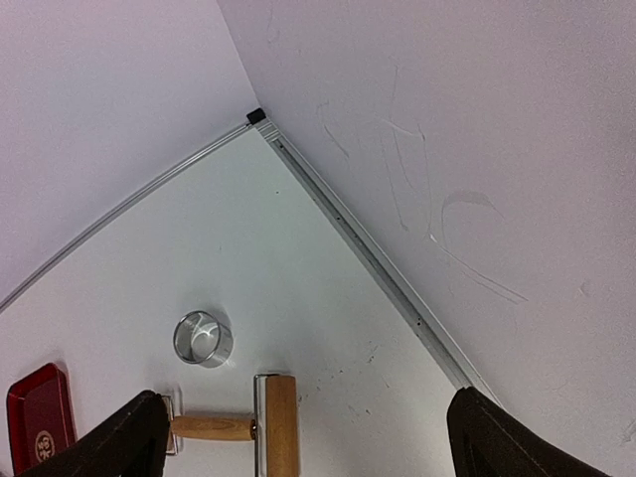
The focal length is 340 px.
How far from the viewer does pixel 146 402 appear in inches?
3.17

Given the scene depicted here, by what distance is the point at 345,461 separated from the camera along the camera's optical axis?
10.63 inches

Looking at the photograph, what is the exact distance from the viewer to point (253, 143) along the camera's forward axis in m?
0.52

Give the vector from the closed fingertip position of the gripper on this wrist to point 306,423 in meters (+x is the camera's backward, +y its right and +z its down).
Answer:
(-0.203, -0.006, 0.126)

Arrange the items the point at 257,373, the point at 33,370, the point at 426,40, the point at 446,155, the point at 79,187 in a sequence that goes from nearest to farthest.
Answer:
the point at 426,40 → the point at 446,155 → the point at 257,373 → the point at 33,370 → the point at 79,187

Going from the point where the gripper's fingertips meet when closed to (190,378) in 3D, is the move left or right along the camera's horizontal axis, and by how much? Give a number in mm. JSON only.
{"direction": "left", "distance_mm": 137}

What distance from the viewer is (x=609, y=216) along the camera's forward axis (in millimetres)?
93

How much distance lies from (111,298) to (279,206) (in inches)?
10.95

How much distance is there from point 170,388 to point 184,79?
0.46m

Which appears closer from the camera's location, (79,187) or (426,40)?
(426,40)

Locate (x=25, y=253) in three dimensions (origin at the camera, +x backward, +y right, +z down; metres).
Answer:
(-0.522, -0.572, 0.029)

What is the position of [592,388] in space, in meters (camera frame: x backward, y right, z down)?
(-0.138, 0.163, 0.086)

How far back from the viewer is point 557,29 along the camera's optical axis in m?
0.07

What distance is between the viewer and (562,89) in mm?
87

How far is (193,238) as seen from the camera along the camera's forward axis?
45.0cm

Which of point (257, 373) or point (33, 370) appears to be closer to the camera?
point (257, 373)

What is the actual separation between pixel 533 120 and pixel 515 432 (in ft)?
0.36

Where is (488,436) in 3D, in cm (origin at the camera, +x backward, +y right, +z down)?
(-7.4, 4.8, 5.4)

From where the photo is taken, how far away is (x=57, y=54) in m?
0.34

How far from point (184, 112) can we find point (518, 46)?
1.801 feet

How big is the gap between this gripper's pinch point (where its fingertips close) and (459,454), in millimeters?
48

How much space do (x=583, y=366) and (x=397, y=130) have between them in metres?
0.19

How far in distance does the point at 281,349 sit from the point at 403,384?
5.08 inches

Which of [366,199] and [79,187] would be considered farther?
[79,187]

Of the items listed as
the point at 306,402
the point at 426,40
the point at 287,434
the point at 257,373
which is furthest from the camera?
the point at 257,373

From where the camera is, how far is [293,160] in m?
0.48

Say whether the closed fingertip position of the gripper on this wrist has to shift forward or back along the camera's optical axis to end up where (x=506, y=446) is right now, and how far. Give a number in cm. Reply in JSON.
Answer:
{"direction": "back", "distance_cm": 2.9}
